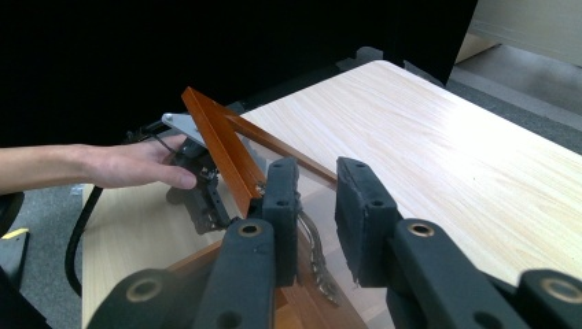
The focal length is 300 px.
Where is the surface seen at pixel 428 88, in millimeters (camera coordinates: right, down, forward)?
(244, -134, 523)

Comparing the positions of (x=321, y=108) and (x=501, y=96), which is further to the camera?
(x=501, y=96)

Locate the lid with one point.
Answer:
[216,135]

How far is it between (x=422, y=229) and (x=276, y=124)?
45.5 cm

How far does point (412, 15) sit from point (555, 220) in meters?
1.132

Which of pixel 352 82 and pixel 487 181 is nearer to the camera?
pixel 487 181

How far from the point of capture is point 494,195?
1.157 feet

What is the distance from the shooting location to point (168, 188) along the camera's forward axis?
17.27 inches

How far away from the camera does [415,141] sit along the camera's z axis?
1.431 ft

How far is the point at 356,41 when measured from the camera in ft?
4.774

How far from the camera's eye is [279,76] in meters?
1.272

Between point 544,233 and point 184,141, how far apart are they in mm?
390

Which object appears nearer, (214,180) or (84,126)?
(214,180)

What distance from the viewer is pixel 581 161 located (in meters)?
0.369

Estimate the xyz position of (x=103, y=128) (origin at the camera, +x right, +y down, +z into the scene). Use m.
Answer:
(-0.650, -0.125, 1.032)

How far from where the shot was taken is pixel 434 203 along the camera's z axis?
35.8cm

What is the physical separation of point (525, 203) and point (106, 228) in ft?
1.718

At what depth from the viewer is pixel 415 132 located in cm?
45.0
